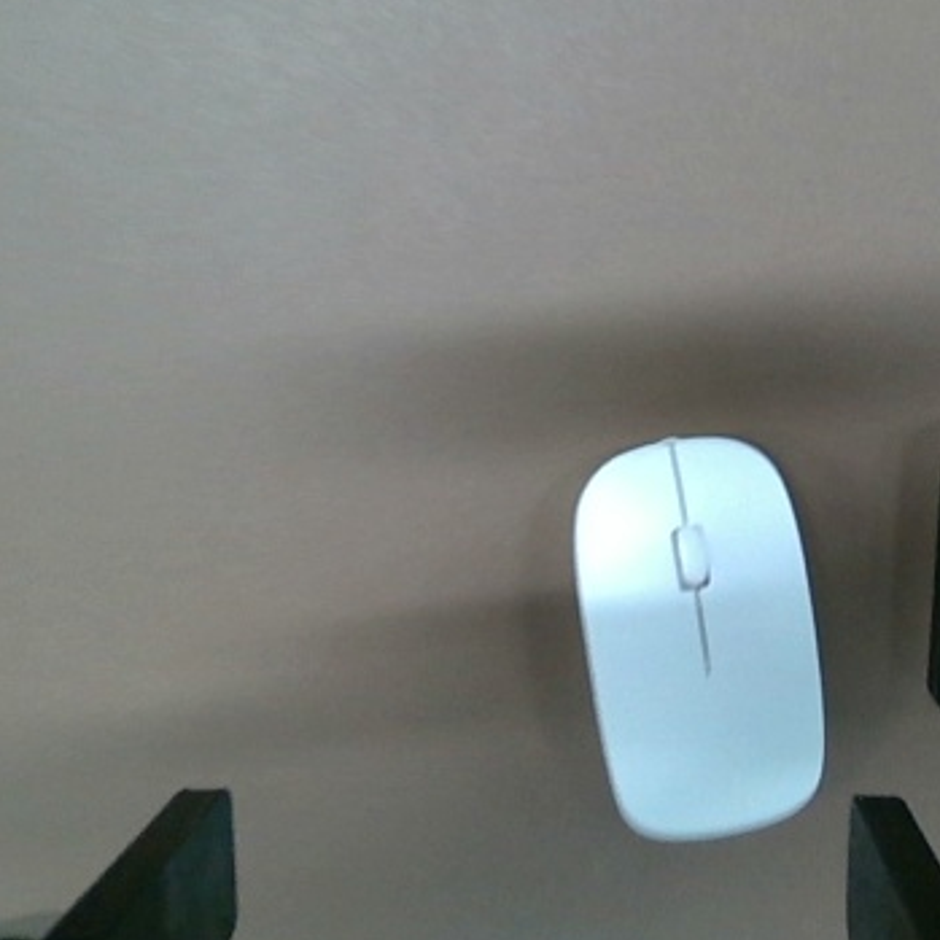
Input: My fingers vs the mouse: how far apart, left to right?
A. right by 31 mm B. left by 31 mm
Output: A
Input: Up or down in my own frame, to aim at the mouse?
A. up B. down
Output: A
